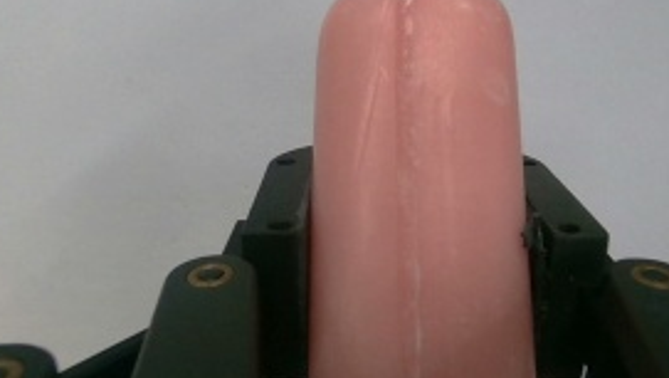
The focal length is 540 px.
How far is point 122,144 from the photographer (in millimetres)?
181

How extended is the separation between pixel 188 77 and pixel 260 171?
0.144 feet

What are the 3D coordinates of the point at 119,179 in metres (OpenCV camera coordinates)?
(-0.069, -0.003, 0.177)

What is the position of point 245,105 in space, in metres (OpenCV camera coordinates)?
(-0.030, -0.029, 0.187)

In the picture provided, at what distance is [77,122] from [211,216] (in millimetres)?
57

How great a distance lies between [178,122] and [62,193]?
0.043 meters

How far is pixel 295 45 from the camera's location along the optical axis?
0.195 meters

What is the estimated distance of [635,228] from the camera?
171mm

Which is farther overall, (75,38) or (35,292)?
(75,38)

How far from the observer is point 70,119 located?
0.185 meters

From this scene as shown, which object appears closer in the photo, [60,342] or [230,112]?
[60,342]

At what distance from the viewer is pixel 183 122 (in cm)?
18.4

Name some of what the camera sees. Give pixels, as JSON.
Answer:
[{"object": "pink sausage", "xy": [413, 243]}]

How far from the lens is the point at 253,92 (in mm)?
188

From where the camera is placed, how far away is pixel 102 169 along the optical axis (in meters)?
0.178

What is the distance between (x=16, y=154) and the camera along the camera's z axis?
180mm
